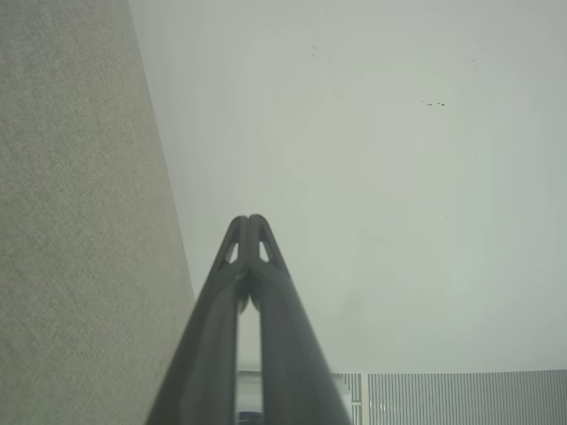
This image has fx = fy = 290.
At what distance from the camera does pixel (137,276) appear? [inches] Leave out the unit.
11.6

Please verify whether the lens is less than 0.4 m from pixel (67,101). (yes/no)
Yes.

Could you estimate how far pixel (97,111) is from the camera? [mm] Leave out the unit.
223

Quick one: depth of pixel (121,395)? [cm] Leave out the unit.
26.8

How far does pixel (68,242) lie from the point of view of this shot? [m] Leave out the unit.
0.191

